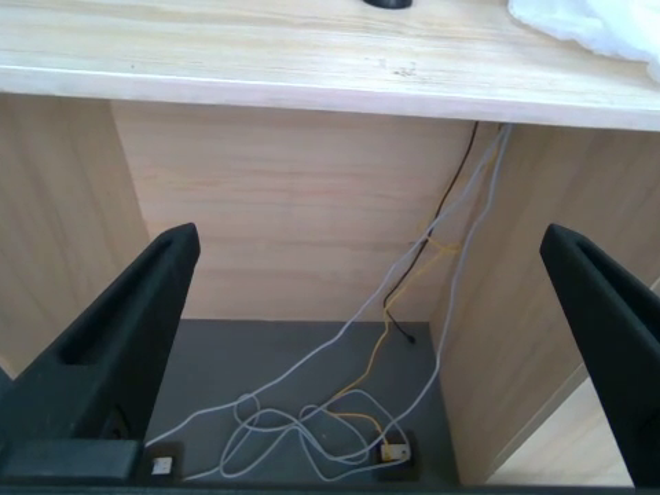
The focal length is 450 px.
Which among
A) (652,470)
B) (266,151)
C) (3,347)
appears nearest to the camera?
(652,470)

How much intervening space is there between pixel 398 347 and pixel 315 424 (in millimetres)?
311

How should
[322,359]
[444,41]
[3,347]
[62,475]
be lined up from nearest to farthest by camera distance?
[62,475], [444,41], [3,347], [322,359]

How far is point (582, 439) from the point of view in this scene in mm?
779

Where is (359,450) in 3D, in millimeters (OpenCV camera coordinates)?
(71, 487, 1086)

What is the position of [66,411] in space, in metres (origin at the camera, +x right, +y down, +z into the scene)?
(-0.042, 0.026, 0.072)

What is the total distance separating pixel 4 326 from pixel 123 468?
0.633 meters

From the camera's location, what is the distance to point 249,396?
1.150m

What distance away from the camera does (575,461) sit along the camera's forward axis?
0.856 meters

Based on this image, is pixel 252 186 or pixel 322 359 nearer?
pixel 252 186

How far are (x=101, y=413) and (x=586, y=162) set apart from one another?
2.338 feet

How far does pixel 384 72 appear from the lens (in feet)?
1.072

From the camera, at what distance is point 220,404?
1.135 m

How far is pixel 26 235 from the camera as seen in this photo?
24.03 inches

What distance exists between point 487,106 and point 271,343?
1.039 metres

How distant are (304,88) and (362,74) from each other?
0.156 ft

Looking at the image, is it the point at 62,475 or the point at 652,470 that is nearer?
the point at 62,475

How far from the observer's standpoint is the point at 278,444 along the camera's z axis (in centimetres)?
108.6

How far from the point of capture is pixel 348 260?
3.755 feet

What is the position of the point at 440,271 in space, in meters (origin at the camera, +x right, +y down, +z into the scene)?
(0.284, 0.063, 1.168)

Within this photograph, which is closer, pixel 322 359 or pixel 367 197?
pixel 367 197

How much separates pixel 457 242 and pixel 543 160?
375mm

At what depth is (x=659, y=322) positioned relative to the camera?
95 mm
